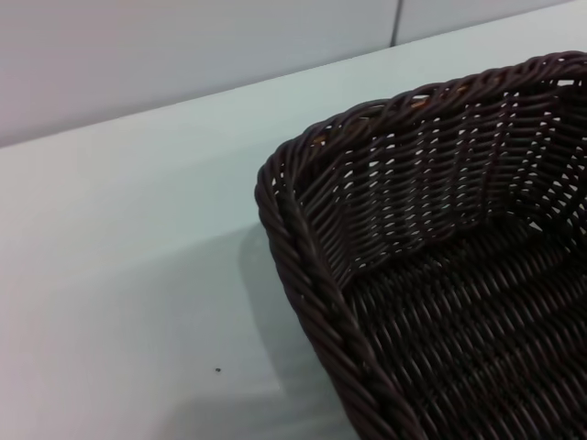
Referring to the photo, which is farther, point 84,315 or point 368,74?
point 368,74

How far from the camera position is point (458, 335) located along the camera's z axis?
33.5 cm

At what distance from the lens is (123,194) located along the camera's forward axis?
0.40 metres

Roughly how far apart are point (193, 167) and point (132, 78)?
0.258 feet

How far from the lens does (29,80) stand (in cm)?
38.1

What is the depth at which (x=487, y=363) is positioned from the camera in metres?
0.33

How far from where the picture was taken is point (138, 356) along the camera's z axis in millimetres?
329

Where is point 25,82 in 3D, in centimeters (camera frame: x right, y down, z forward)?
(-17.7, -9.5, 38.1)

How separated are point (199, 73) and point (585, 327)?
31.9 centimetres

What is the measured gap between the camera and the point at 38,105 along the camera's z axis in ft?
1.31

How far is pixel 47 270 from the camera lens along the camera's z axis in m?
0.36

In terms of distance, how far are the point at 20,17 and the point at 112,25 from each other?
0.06 m

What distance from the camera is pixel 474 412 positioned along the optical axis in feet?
1.01

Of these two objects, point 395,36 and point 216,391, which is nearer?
point 216,391

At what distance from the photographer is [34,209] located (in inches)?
15.35

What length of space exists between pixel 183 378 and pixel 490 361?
0.18 m

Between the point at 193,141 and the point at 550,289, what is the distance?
0.27 meters

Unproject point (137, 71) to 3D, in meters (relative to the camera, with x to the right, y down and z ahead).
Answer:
(-0.109, -0.110, 0.409)

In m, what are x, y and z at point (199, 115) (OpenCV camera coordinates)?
(-0.069, -0.085, 0.440)

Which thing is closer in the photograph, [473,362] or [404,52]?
[473,362]

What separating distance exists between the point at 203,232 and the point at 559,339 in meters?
0.23
